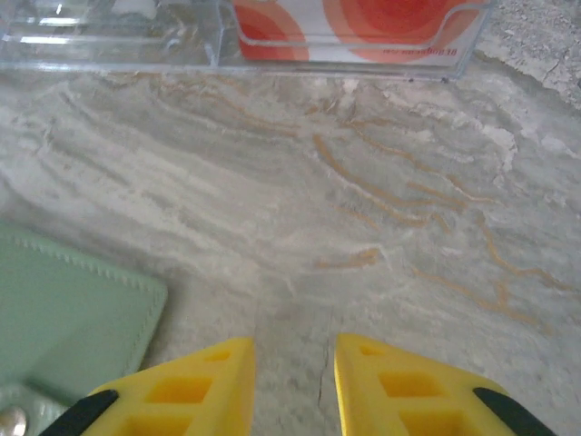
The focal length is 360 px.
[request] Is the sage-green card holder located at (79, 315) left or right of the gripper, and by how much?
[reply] left: 7.6 cm
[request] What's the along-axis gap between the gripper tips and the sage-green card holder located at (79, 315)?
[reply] 2.9 cm
